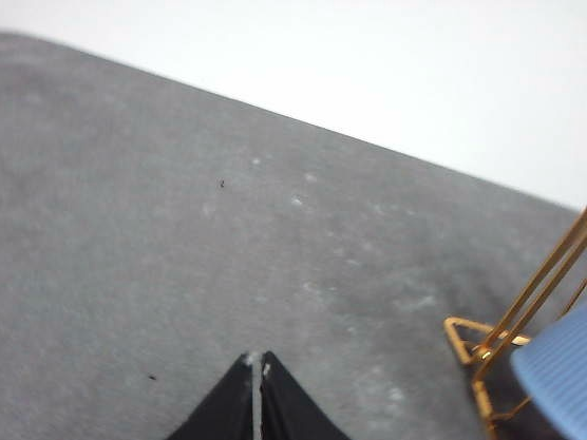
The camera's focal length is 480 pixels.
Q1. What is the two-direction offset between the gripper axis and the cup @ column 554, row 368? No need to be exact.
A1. Right 0.16 metres, down 0.08 metres.

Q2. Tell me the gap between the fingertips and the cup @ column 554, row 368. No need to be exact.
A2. 0.22 metres.

